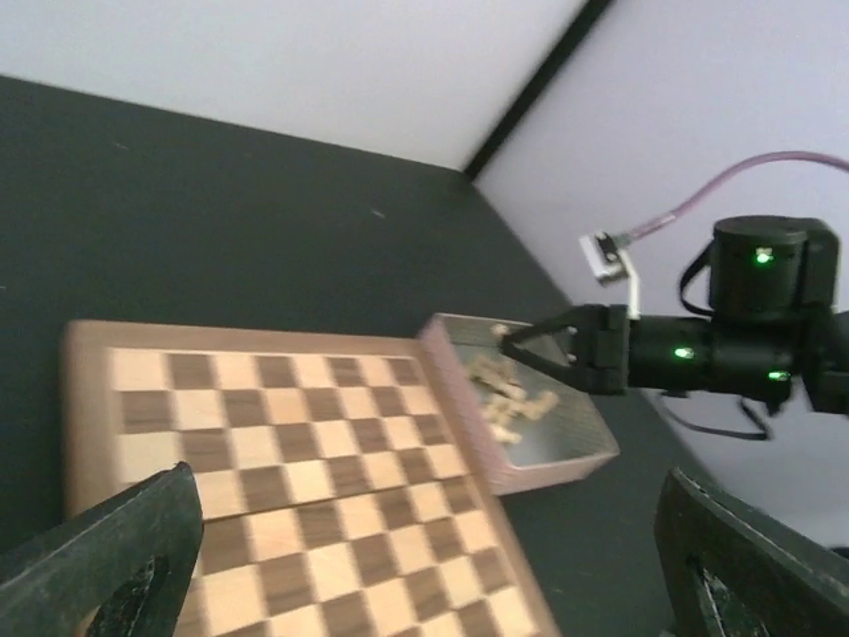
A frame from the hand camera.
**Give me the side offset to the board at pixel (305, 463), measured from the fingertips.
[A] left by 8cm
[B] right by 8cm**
A

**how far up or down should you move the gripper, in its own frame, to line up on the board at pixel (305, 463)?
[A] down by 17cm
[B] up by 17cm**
A

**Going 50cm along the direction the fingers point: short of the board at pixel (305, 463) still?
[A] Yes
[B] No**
B

